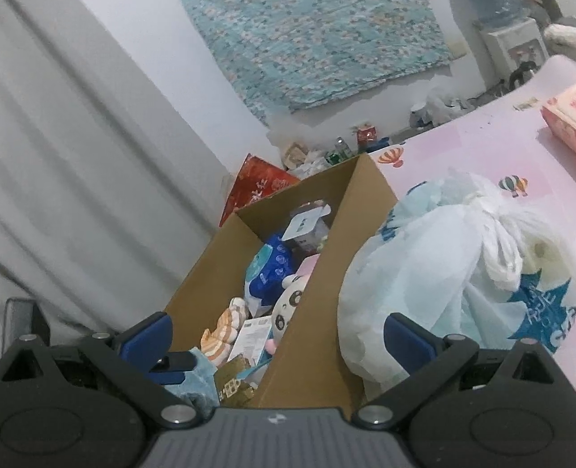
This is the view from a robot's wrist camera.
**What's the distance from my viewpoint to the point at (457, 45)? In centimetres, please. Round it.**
Maybe 146 centimetres.

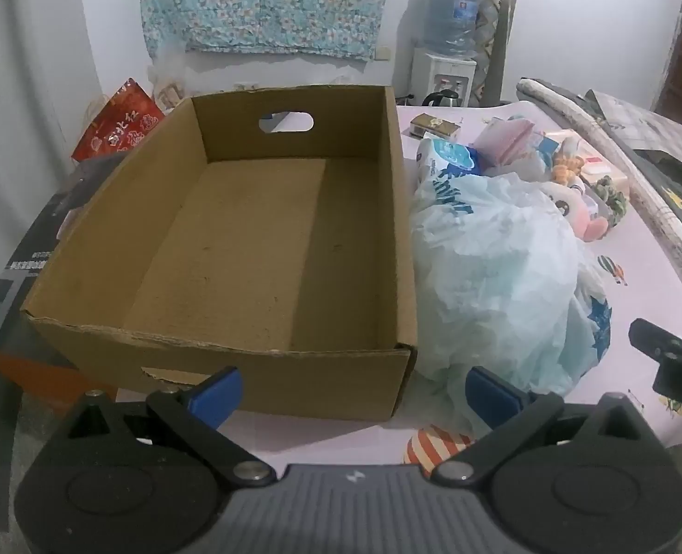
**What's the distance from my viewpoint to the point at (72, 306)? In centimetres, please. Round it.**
Maybe 24 centimetres.

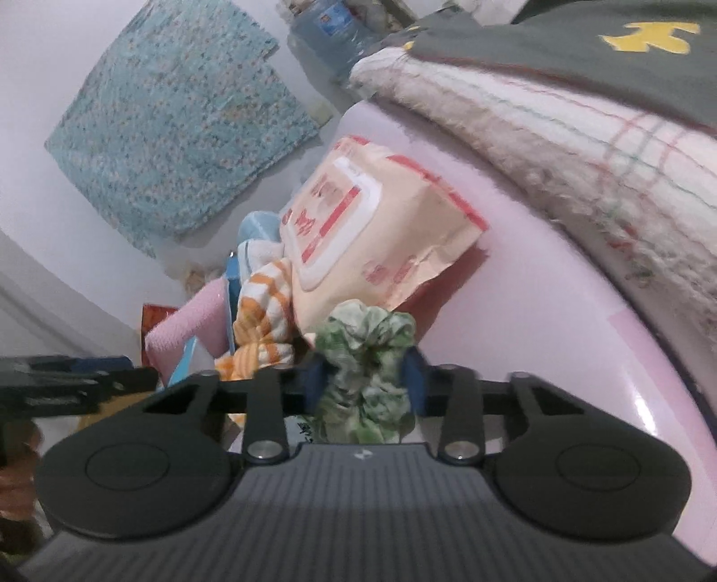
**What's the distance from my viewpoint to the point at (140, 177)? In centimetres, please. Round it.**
Maybe 160 centimetres.

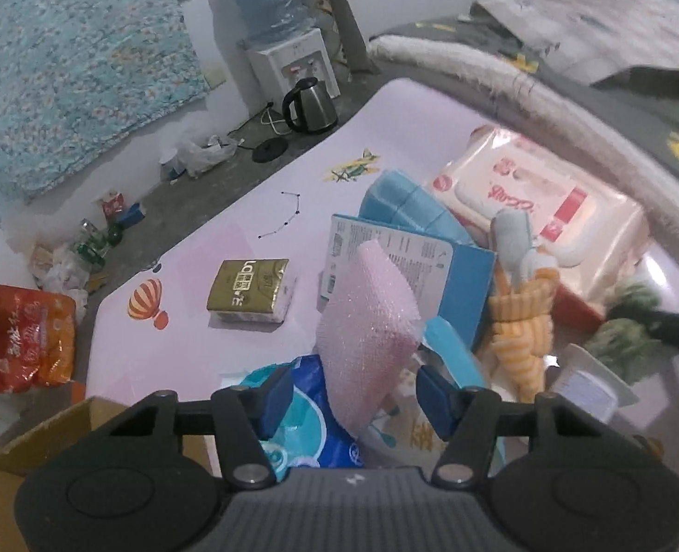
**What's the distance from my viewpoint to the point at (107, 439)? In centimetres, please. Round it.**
Maybe 6 centimetres.

